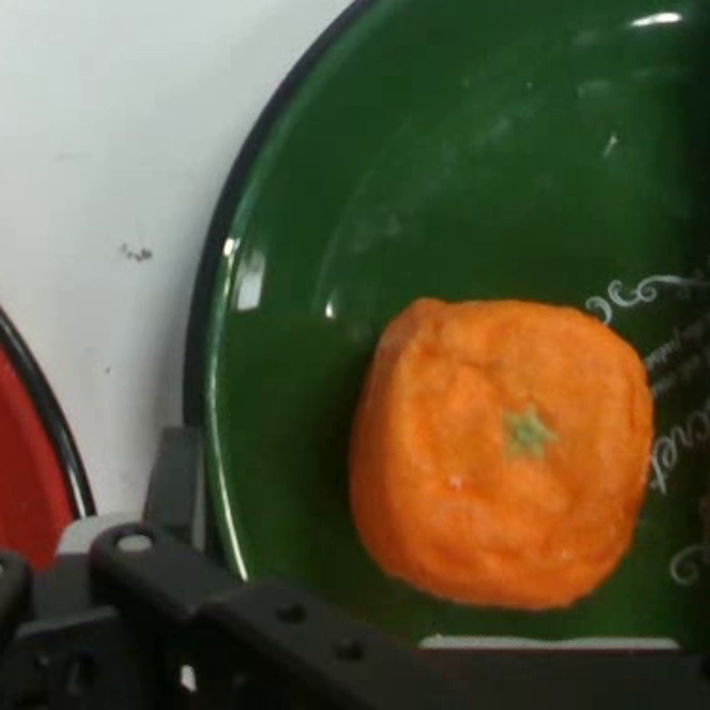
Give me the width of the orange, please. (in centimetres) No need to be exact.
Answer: 5
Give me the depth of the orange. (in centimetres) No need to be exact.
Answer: 20
